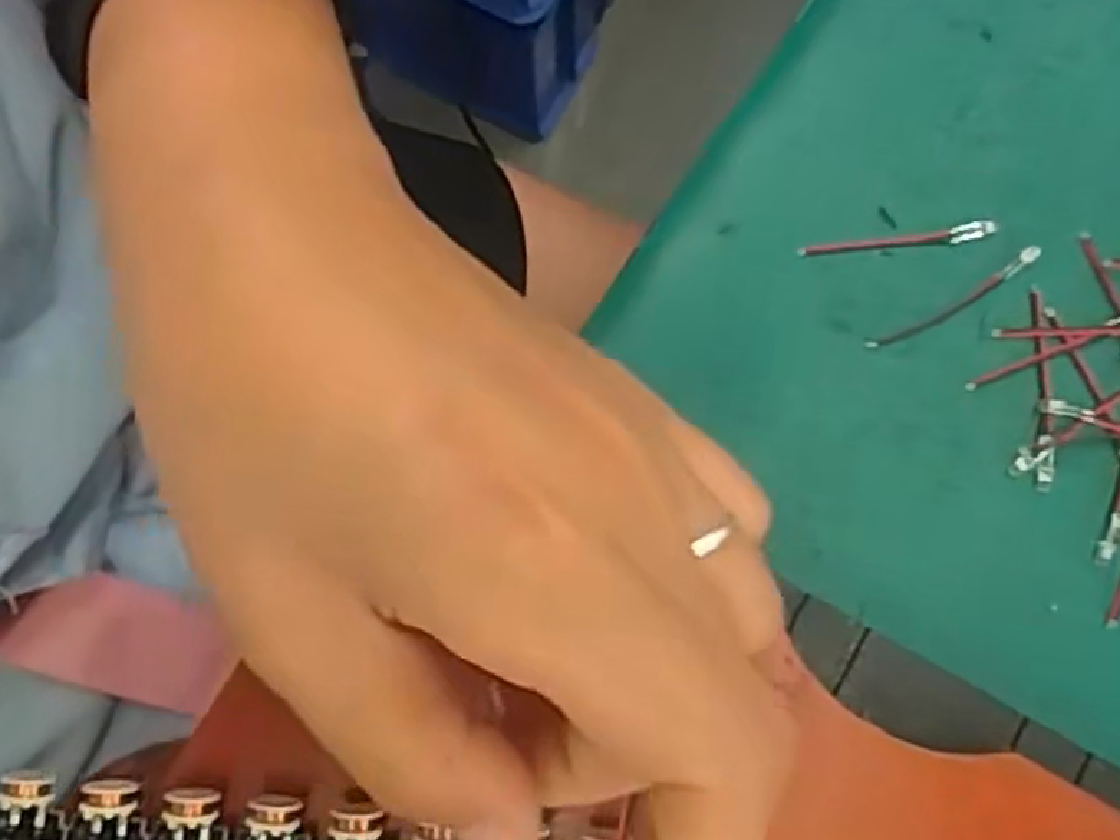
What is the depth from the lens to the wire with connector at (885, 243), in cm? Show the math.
Edges: (799, 255), (998, 226)
True size across the line of sight ≈ 5.1 cm
Size in the image = √((998 − 799)² + (255 − 226)²) = 201 px
Focal length ≈ 1050 px
Distance from the camera = focal length × true size ÷ size in the image = 1050 × 5.1 ÷ 201 = 26.6 cm
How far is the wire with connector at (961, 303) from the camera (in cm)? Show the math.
Edges: (871, 348), (1041, 248)
True size across the line of sight ≈ 4.9 cm
Size in the image = √((1041 − 871)² + (348 − 248)²) = 197 px
Distance from the camera = focal length × true size ÷ size in the image = 1050 × 4.9 ÷ 197 = 26.1 cm
